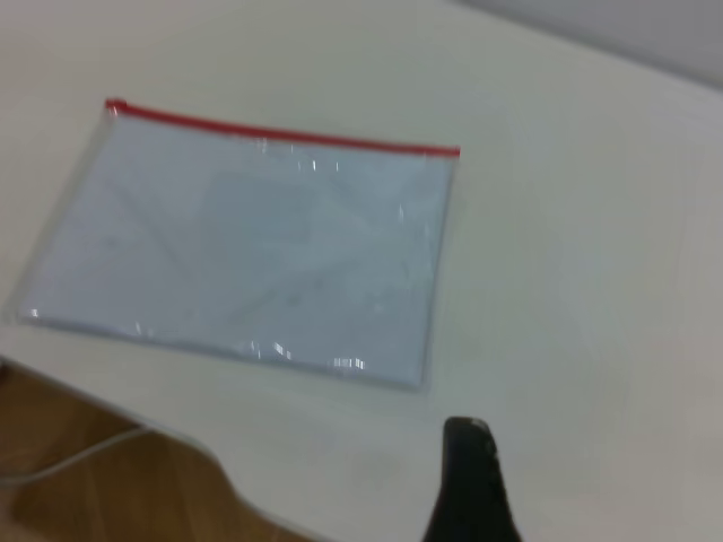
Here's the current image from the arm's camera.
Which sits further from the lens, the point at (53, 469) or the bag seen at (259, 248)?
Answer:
That's the point at (53, 469).
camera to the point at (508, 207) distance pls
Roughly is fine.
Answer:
Its depth is about 60 cm.
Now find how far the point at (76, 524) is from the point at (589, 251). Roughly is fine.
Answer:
Looks like 97 cm.
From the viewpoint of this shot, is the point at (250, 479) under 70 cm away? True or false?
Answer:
True.
